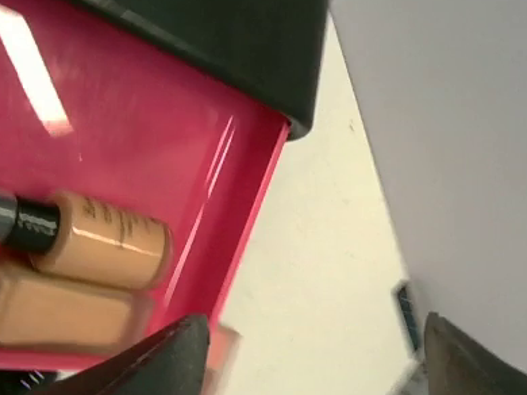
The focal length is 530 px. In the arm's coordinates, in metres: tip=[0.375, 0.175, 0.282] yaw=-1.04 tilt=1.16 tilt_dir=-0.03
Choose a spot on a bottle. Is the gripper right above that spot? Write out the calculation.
Bottle: at (76, 237)
Spot straight below the gripper: (90, 304)
Gap right in the image ≈ -0.013 m
Gap up in the image ≈ 0.029 m
Image right, in the arm's axes = (cos(yaw), sin(yaw)) = (cos(-1.04), sin(-1.04)) = (0.506, -0.862)
Image up, in the arm's axes = (-sin(yaw), cos(yaw)) = (0.862, 0.506)
Move = gap right * image right + gap up * image up = -0.013 * (0.506, -0.862) + 0.029 * (0.862, 0.506) = (0.018, 0.026) m
Goal = tip + move = (0.375, 0.175) + (0.018, 0.026) = (0.393, 0.201) m
Length of the move = sqrt(0.018^2 + 0.026^2) = 0.032 m
Lined up (within 0.02 m)? 0.032 >= 0.02, so no
